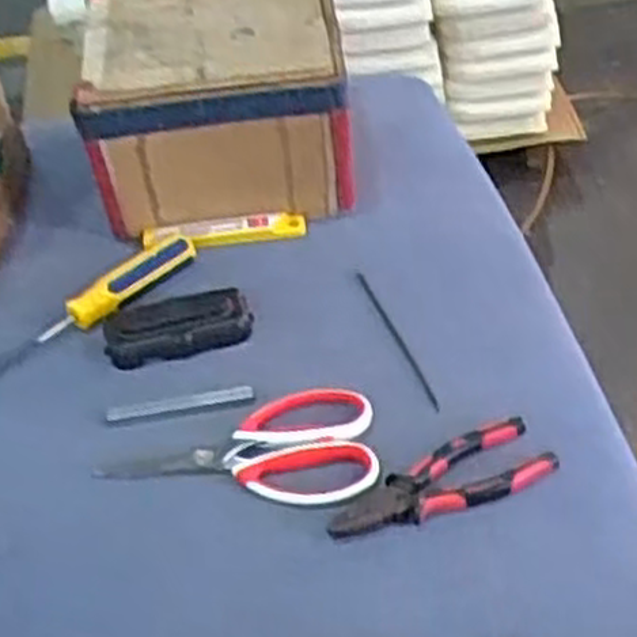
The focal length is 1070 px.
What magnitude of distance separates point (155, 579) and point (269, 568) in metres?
0.071

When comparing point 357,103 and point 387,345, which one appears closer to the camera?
point 387,345

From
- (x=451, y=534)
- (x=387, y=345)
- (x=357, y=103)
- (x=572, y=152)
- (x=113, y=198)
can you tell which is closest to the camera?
(x=451, y=534)

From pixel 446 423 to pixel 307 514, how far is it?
0.117 m

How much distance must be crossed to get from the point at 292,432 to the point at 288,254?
219mm

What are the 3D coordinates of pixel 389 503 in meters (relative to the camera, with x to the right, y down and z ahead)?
(0.045, 0.119, 0.685)

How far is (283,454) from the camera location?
2.389 ft

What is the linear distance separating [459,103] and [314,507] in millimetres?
1657

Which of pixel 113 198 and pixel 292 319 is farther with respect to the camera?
pixel 113 198

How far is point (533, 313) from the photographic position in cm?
85.7

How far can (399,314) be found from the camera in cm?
83.9

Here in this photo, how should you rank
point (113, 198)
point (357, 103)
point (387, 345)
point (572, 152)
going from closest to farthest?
point (387, 345) < point (113, 198) < point (357, 103) < point (572, 152)

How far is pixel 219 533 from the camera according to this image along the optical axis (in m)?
0.688

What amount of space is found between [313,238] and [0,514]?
35.6cm

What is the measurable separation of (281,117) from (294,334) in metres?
0.184

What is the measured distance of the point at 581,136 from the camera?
2.329 metres

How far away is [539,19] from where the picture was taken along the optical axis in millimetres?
2099

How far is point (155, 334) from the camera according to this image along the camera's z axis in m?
0.827

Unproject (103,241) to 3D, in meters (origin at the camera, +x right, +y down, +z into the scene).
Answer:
(-0.186, -0.066, 0.967)

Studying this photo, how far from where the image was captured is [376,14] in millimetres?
2080

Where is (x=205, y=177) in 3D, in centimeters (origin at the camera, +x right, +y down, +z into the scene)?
(-9.3, -11.7, 92.2)

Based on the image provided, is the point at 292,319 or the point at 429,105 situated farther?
the point at 429,105

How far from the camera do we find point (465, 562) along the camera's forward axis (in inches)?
25.61
